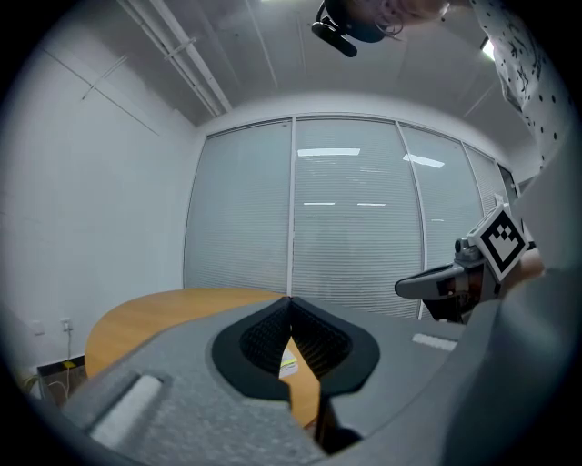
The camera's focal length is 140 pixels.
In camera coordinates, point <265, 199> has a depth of 114 centimeters.
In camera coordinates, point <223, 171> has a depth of 126 centimeters.
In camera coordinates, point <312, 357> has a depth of 8 centimeters.
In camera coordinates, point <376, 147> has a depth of 106 centimeters.
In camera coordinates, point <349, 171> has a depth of 106 centimeters.
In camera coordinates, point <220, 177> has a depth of 126 centimeters.
